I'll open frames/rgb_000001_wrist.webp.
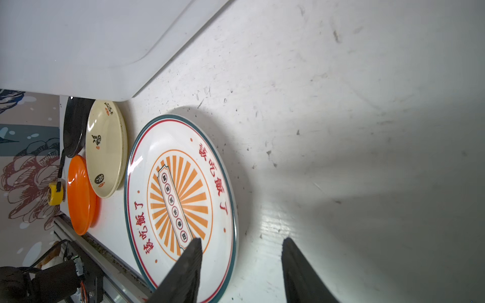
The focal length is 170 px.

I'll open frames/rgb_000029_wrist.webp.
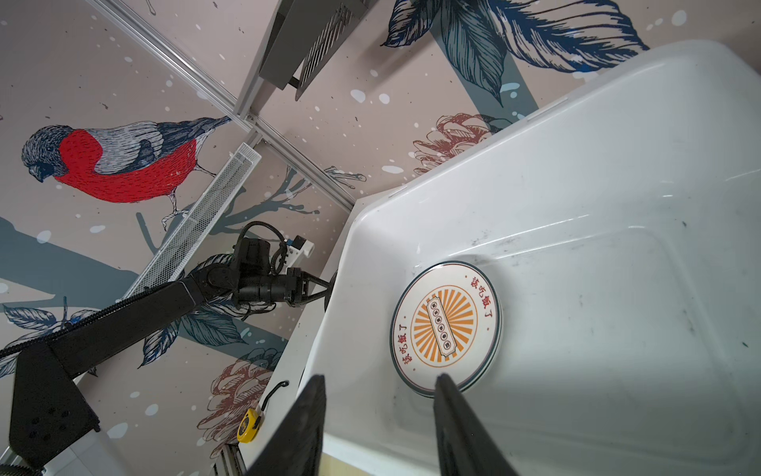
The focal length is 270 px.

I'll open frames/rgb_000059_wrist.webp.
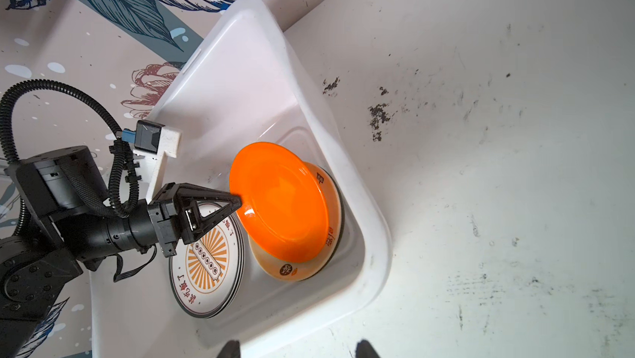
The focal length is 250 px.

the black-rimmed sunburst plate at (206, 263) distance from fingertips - 14.7 in
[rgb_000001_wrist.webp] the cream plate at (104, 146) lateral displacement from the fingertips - 9.3 in left
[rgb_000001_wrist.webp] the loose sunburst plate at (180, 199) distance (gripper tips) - 4.1 in
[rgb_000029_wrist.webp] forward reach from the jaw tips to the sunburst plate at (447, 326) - 8.7 in
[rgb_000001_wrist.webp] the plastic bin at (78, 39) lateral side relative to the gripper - left
